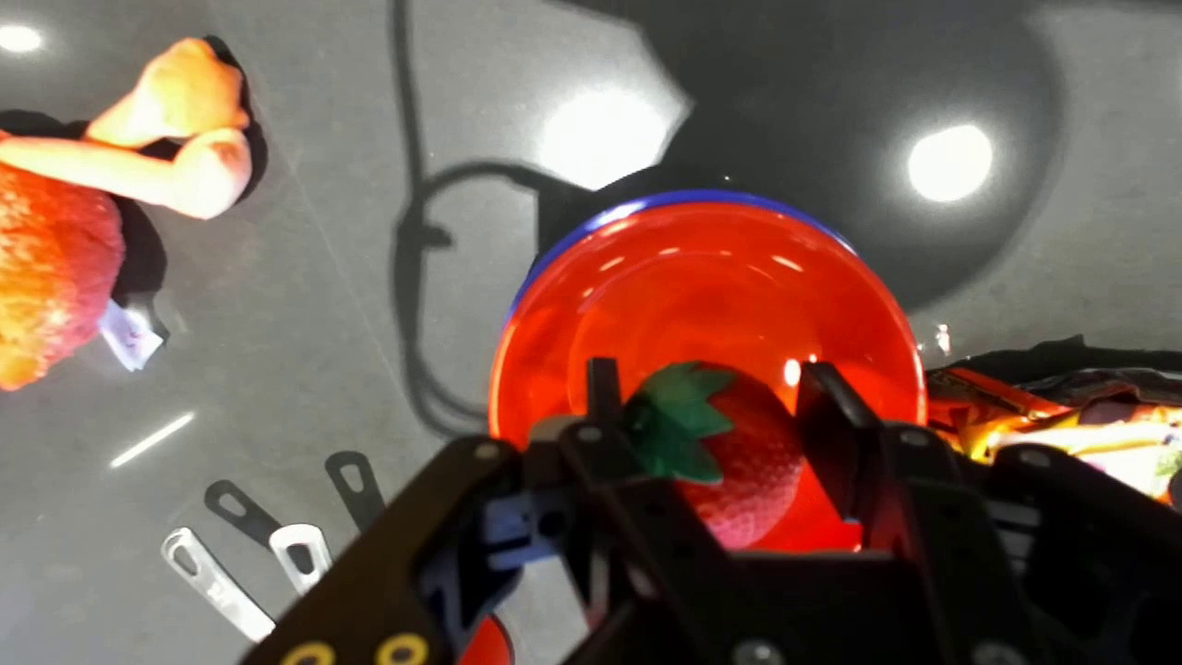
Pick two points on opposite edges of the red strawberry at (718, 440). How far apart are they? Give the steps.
True span ≈ 4.5 cm
Opposite edges: (650, 376), (788, 506)
Span in pixels = √((788 - 650)² + (506 - 376)²) = 190 px
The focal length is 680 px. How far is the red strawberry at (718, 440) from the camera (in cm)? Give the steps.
Depth = focal length · true span / span in pixels = 680 · 4.5 / 190 = 16.1 cm
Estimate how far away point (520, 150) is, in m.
0.256
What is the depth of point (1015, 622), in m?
0.073
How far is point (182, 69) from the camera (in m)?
0.233
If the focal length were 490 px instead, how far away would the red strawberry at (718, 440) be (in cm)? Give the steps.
Depth = focal length · true span / span in pixels = 490 · 4.5 / 190 = 11.6 cm
